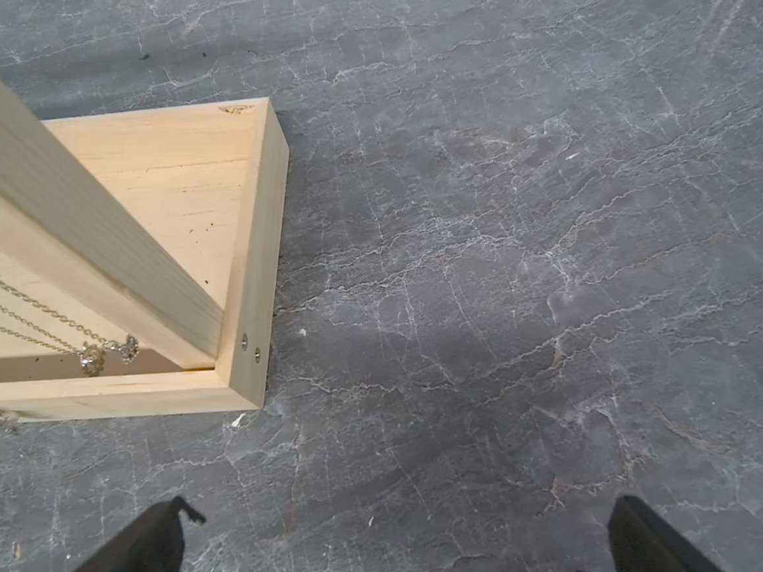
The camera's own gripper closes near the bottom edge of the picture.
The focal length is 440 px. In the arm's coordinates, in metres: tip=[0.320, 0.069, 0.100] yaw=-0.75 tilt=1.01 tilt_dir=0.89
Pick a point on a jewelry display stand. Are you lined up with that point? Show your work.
Jewelry display stand: at (118, 216)
Spot straight below the gripper: (421, 553)
Gap right in the picture ~ -0.078 m
Gap up in the picture ~ 0.074 m
Picture right, in the arm's axes = (cos(yaw), sin(yaw)) = (cos(-0.75), sin(-0.75)) = (0.732, -0.682)
Picture up, in the arm's axes = (-sin(yaw), cos(yaw)) = (0.682, 0.732)
Move = gap right * picture right + gap up * picture up = -0.078 * (0.732, -0.682) + 0.074 * (0.682, 0.732) = (-0.007, 0.107) m
Target = tip + move = (0.320, 0.069) + (-0.007, 0.107) = (0.313, 0.176) m
Distance to move = sqrt((-0.007)**2 + 0.107**2) = 0.107 m
Lined up (within 0.02 m)? 0.107 >= 0.02, so no
